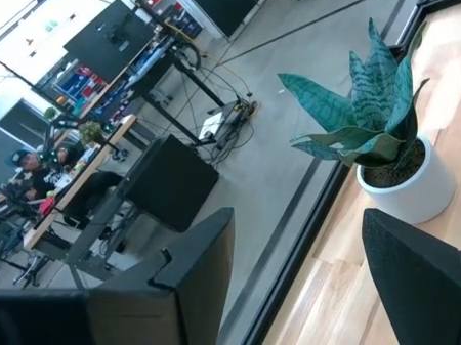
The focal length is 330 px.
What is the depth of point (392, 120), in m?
0.323
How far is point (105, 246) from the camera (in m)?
2.813
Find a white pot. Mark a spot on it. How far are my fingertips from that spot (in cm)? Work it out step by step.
Where the fingertips would meet: at (299, 221), depth ≈ 11.0 cm
White pot: at (415, 201), depth ≈ 39.0 cm
Forward = object depth − fingertip depth = 39.0 − 11.0 = 28.0 cm
Right of the fingertips ≈ 16.2 cm
Down from the fingertips ≈ 2.5 cm
Distance = √(forward² + right² + down²) = √(28.0² + 16.2² + 2.5²) = 32.4 cm
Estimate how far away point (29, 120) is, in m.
4.143
